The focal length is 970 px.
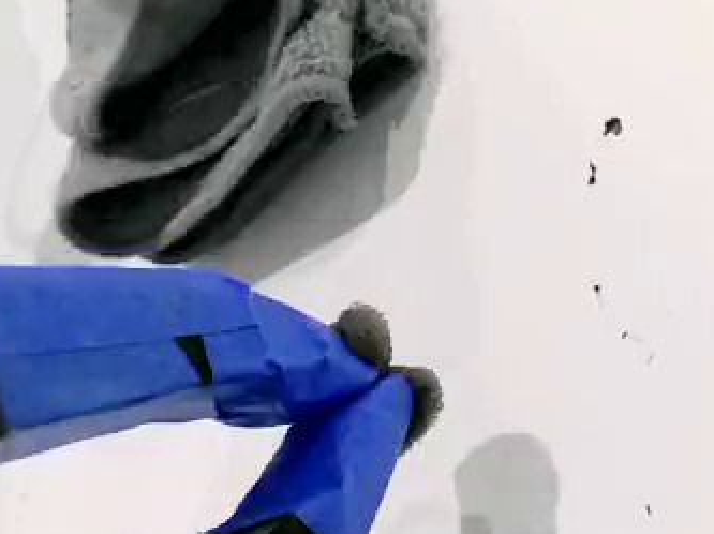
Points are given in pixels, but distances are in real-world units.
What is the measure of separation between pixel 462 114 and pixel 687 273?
67 millimetres

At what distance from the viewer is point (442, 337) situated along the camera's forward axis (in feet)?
0.568

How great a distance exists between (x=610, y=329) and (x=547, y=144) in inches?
1.57

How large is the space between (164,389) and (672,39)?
0.104 m

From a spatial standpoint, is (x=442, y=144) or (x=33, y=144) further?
(x=33, y=144)

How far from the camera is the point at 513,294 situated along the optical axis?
16.3cm

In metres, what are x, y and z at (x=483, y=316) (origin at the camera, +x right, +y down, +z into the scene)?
(0.022, 0.009, 0.167)

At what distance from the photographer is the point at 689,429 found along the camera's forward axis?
0.129 metres

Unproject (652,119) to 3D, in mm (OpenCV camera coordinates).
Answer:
(47, -24, 152)

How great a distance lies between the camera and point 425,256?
7.27 inches

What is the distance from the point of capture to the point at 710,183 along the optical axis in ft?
0.457

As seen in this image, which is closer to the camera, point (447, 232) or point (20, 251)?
point (447, 232)

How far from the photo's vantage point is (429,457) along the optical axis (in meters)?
0.166

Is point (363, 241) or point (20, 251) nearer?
point (363, 241)

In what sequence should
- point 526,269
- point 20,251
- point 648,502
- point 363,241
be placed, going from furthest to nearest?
1. point 20,251
2. point 363,241
3. point 526,269
4. point 648,502

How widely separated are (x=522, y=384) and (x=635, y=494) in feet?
0.095

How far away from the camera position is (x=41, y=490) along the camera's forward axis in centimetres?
26.8

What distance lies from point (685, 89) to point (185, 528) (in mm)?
137

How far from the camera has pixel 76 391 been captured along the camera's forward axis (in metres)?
0.085

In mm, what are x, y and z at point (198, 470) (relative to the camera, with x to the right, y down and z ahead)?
(-34, 45, 217)

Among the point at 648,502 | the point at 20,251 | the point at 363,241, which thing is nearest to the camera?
the point at 648,502

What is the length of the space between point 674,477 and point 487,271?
2.14 inches

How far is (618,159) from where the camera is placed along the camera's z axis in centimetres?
15.5
